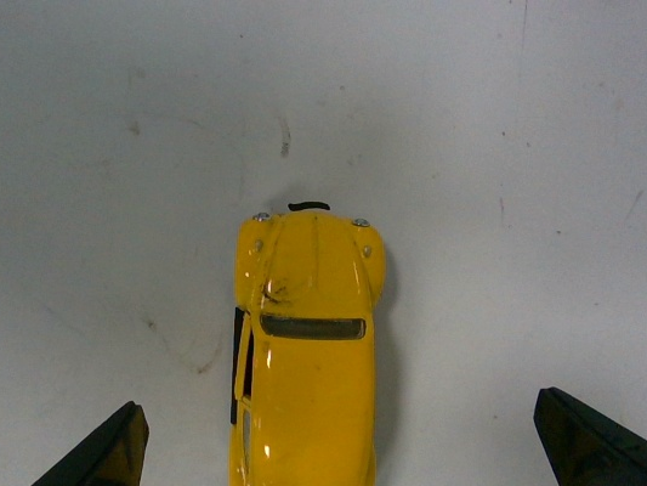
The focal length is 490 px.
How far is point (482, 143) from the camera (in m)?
0.178
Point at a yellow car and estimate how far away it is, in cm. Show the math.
Position in the image: (308, 266)
Endpoints: (233, 371), (374, 376)
Size in the image = √((374 − 233)² + (376 − 371)²) = 141 px
Real size ≈ 4.0 cm
Distance = focal length × real size ÷ size in the image = 490 × 4.0 ÷ 141 = 13.9 cm
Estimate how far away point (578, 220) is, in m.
0.181
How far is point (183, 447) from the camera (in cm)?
16.1
